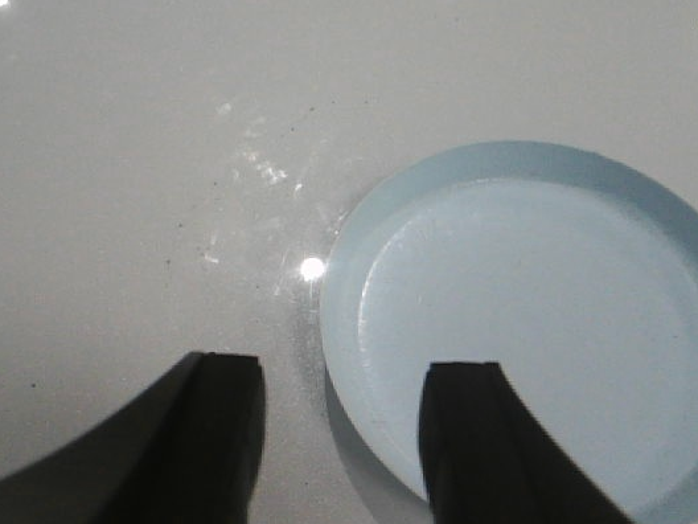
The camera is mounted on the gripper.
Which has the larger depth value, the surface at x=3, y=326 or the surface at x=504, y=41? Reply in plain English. Of the surface at x=3, y=326 and the surface at x=504, y=41, the one with the larger depth is the surface at x=504, y=41.
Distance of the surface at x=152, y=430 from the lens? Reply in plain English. The distance between the lens and the surface at x=152, y=430 is 86 millimetres.
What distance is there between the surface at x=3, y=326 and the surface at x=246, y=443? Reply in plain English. The surface at x=3, y=326 and the surface at x=246, y=443 sit about 240 millimetres from each other.
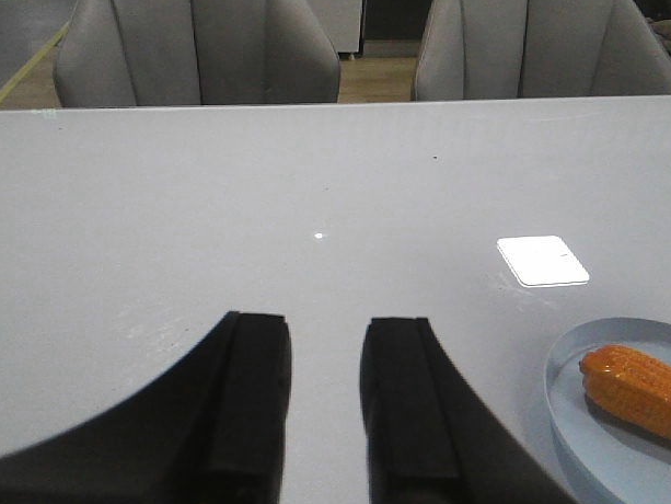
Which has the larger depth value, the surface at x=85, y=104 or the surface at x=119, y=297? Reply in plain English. Of the surface at x=85, y=104 and the surface at x=119, y=297, the one with the larger depth is the surface at x=85, y=104.
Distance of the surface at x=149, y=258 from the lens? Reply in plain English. The distance between the lens and the surface at x=149, y=258 is 514 millimetres.
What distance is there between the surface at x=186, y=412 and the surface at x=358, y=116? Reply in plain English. The surface at x=186, y=412 and the surface at x=358, y=116 sit about 750 millimetres from each other.
